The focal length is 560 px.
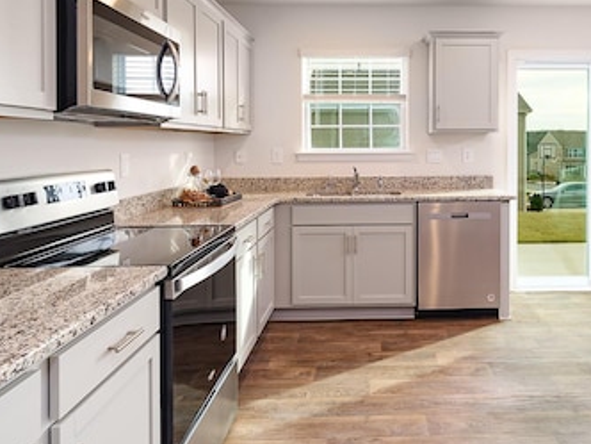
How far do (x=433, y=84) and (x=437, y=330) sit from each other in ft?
6.07

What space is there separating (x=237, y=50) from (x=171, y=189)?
3.79 ft

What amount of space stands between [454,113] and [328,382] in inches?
91.8

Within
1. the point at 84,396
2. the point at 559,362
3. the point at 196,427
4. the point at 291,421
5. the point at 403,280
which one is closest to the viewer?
the point at 84,396

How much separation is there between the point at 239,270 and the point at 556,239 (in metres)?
3.13

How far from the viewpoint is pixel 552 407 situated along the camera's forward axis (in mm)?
2522

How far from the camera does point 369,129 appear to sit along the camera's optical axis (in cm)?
457

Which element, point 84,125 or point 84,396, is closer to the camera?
point 84,396

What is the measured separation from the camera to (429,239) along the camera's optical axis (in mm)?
3896

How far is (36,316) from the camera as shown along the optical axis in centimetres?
121

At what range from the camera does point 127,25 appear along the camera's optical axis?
1.99 meters

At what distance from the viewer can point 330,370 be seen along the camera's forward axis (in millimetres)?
3096

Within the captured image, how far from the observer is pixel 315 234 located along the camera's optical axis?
3947mm

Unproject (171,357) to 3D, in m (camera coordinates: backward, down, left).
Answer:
(-1.71, 0.39, 0.35)

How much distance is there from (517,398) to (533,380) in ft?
0.85

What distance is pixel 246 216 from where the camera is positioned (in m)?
2.91

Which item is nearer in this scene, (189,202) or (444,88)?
(189,202)

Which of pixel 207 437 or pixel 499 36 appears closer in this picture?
pixel 207 437

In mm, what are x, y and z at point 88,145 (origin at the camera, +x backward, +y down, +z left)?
(-2591, -342, 905)

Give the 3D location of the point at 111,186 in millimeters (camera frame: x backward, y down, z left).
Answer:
(-2581, -160, 801)

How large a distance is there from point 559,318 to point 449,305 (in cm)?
79

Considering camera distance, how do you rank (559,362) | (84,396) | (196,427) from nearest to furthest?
(84,396)
(196,427)
(559,362)

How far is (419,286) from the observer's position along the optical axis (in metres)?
3.94
